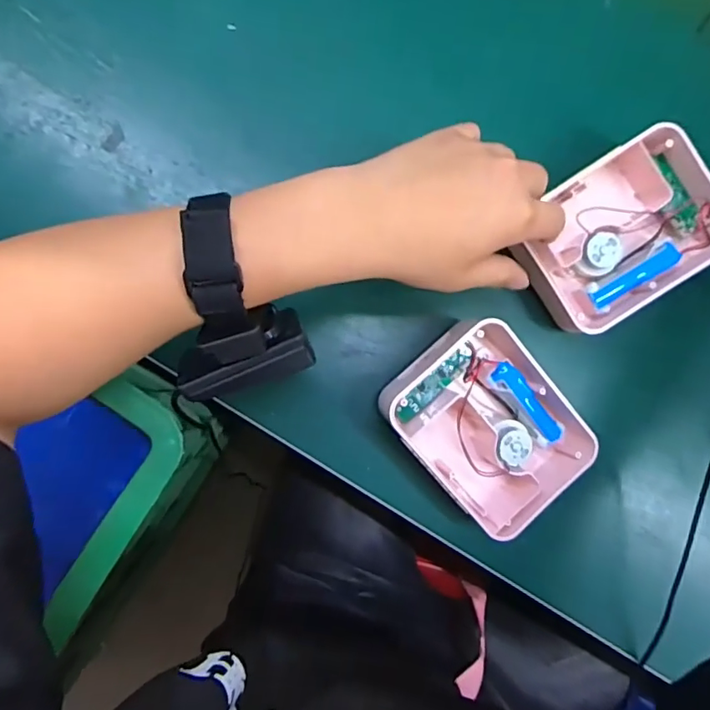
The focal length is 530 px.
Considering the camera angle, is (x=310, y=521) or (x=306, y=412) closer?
(x=306, y=412)

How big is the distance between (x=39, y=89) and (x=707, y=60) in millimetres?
512

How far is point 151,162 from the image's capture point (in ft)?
1.222

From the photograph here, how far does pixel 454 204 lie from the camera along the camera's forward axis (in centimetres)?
26.6

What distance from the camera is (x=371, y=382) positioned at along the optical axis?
0.395 metres

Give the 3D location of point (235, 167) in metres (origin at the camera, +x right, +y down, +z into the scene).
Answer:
(-0.087, -0.136, 0.383)

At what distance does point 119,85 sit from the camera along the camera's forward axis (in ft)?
1.222

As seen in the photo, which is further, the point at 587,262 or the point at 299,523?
the point at 299,523

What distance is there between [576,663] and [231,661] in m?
0.455

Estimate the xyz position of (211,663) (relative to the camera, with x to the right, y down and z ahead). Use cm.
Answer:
(-7.7, 16.5, 28.2)

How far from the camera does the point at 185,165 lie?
37.4 cm

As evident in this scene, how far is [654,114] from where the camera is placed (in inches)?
16.67

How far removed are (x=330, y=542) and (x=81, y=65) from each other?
0.471 meters

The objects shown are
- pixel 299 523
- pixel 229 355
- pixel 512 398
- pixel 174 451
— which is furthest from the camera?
pixel 299 523

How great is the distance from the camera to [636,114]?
16.79 inches

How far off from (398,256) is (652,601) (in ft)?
1.117

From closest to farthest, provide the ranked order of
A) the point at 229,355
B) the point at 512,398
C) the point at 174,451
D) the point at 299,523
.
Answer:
the point at 229,355 → the point at 174,451 → the point at 512,398 → the point at 299,523

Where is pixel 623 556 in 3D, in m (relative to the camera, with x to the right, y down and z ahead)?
(0.214, 0.161, 0.419)

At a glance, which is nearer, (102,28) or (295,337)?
(295,337)

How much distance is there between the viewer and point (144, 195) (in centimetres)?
37.1

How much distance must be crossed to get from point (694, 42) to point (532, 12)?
13.1 cm

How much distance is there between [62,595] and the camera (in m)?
0.290

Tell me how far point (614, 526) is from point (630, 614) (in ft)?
0.212
